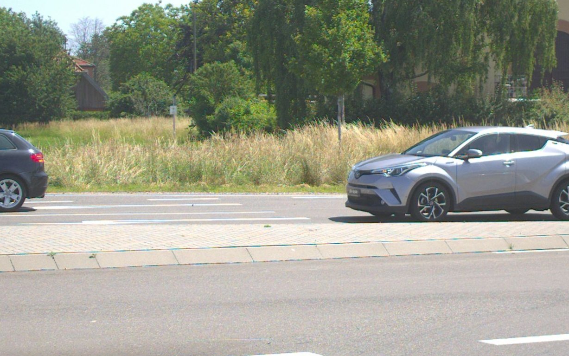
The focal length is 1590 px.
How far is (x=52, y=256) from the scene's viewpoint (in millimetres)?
17454

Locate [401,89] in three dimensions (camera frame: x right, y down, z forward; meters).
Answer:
(4.90, -3.66, 66.27)

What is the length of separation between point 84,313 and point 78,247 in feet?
16.0

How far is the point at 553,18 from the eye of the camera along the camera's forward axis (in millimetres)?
64439

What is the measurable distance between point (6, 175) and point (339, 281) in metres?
10.8

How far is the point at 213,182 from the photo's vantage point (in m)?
35.2

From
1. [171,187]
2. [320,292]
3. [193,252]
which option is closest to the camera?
[320,292]

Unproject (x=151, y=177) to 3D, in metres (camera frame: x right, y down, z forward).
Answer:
(-3.03, -0.01, 36.05)

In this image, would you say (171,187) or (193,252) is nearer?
(193,252)

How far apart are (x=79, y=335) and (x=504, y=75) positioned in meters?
60.7

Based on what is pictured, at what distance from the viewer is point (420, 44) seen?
61.8 metres

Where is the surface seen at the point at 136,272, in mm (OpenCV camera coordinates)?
(-1605, 1023, 17247)

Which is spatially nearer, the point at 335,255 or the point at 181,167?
the point at 335,255

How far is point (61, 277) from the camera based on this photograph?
54.3 feet

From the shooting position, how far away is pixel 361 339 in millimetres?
12346

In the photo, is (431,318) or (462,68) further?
(462,68)

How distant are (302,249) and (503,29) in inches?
1896

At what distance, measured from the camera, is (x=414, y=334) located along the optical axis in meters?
12.8

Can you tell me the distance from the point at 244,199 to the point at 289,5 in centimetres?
3607

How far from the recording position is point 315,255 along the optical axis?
1919cm

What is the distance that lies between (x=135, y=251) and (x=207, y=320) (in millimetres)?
4932

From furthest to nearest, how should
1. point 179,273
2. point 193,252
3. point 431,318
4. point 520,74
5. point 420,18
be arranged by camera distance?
point 520,74, point 420,18, point 193,252, point 179,273, point 431,318

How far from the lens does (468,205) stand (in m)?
25.1
